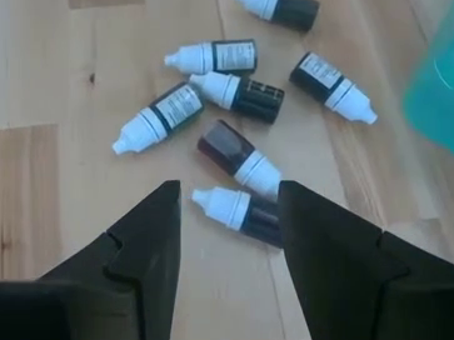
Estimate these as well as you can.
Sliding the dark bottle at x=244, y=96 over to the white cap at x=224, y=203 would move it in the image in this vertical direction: down.
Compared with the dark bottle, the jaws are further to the left in the image.
